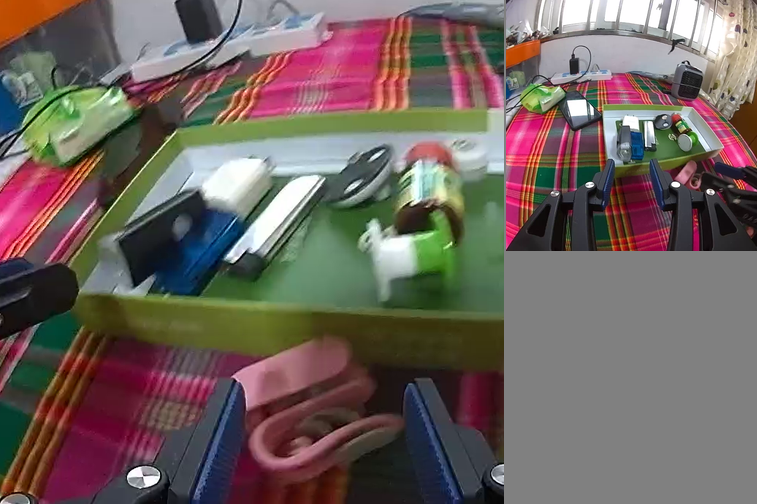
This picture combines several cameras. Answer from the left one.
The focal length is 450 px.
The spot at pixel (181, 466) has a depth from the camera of 8.3 centimeters.
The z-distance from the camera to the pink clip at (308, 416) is 14.5 centimeters.
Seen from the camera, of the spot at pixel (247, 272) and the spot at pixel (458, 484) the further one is the spot at pixel (247, 272).
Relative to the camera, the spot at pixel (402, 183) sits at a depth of 20.0 centimeters.
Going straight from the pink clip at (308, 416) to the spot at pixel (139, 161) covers 26.2 centimeters.
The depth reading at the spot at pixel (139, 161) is 34.6 centimeters.
